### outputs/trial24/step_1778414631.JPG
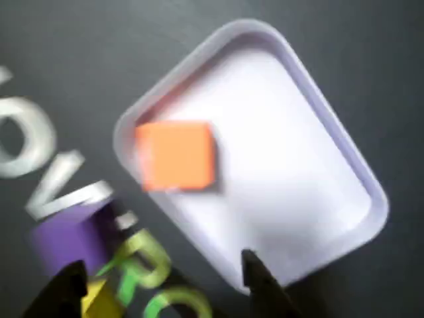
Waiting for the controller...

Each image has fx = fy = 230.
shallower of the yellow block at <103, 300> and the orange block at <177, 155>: The orange block.
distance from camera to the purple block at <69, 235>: 9.7 cm.
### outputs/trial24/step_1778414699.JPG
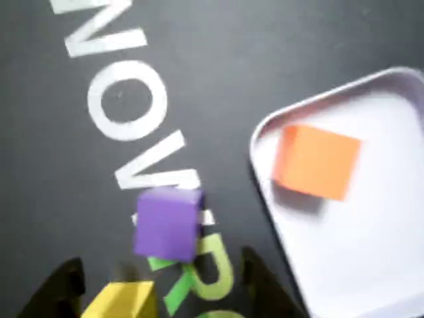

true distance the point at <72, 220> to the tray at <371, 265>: 14.8 cm.
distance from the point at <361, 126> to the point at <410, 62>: 3.6 cm.
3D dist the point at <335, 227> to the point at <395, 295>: 4.6 cm.
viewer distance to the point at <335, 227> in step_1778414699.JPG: 10.9 cm.
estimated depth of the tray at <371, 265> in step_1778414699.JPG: 10.9 cm.
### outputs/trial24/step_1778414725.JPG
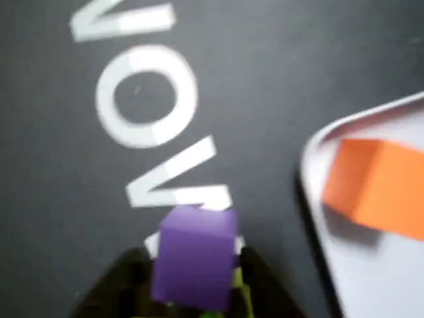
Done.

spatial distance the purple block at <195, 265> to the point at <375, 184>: 5.5 cm.
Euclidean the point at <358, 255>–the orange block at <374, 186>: 4.2 cm.
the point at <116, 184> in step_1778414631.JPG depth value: 11.7 cm.
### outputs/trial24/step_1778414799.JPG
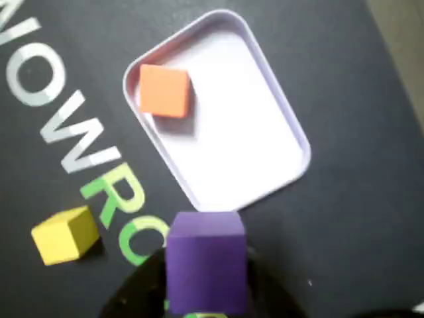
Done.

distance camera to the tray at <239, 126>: 14.4 cm.
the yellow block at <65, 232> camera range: 13.7 cm.
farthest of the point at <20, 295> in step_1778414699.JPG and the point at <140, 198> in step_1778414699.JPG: The point at <20, 295> in step_1778414699.JPG.
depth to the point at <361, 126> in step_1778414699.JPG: 10.5 cm.
